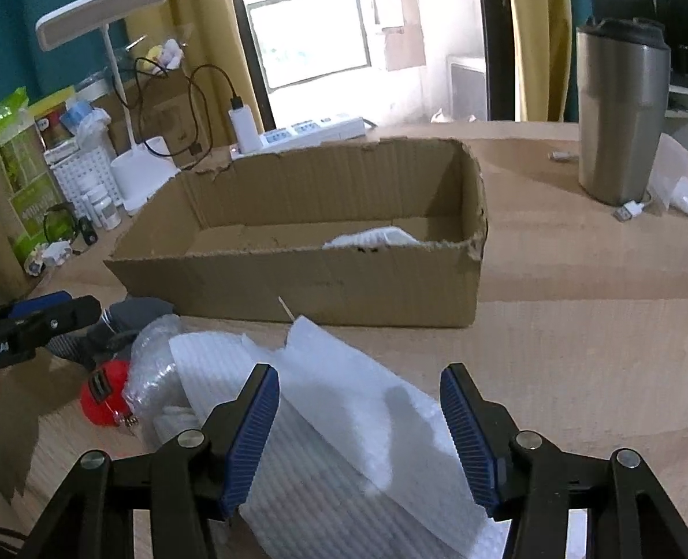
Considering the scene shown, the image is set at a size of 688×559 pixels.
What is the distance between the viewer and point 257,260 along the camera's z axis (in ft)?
0.596

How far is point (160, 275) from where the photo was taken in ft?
0.713

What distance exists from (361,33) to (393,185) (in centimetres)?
230.6

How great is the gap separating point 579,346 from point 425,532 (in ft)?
0.443

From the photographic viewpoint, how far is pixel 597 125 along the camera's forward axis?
0.724ft

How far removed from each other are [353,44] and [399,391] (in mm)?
2459

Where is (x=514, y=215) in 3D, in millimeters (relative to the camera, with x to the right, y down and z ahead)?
(142, -53, 270)

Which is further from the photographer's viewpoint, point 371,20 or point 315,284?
point 371,20

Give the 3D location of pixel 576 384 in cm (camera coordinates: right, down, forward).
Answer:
(12.2, 5.6, 15.4)

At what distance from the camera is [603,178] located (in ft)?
0.801

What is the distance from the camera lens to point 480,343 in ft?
0.623

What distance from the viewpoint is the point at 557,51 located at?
2.233 feet

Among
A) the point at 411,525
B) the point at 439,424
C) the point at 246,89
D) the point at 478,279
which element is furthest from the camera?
the point at 246,89

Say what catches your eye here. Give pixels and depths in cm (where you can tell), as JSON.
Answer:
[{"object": "white cloth", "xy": [364, 465], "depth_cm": 12.8}, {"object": "window", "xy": [305, 32]}]

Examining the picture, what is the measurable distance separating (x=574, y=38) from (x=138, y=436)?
116.2 cm

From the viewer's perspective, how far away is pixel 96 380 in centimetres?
18.8

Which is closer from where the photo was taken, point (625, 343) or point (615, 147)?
point (625, 343)

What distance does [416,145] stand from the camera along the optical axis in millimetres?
247
